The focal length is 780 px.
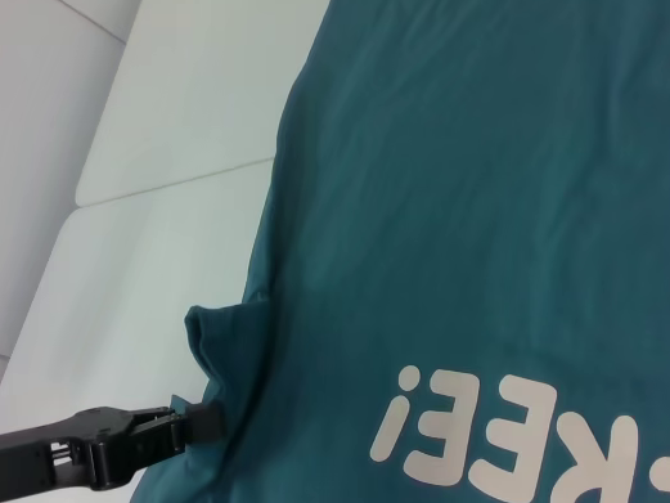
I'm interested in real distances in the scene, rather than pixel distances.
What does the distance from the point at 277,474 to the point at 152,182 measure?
0.365m

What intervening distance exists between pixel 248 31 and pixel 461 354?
0.424 metres

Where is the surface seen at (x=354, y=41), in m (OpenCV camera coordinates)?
(0.014, -0.149, 0.561)

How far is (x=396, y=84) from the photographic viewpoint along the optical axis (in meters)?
0.505

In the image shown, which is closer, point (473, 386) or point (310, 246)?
point (473, 386)

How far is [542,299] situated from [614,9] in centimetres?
15.6

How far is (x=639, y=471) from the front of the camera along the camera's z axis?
297 mm

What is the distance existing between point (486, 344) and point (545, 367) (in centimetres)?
3.5

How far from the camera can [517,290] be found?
1.220 ft

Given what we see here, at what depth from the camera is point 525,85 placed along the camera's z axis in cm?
42.4

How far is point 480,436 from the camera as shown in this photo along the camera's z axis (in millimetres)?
353

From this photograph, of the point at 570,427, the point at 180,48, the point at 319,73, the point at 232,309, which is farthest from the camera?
the point at 180,48

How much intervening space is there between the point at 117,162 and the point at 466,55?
44.1cm

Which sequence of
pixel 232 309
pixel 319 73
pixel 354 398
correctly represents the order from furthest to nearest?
pixel 319 73, pixel 232 309, pixel 354 398

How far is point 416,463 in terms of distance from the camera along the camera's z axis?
0.373 m

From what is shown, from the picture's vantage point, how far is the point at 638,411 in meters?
0.307

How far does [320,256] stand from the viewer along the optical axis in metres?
0.488

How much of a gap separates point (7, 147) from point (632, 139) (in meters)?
0.688

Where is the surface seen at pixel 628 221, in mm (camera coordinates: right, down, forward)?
(128, -13, 345)

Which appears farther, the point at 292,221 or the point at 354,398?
the point at 292,221

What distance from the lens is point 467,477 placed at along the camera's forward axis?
0.349 meters

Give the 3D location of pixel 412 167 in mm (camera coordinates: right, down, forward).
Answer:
(46, -49, 462)

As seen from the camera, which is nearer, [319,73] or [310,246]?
[310,246]
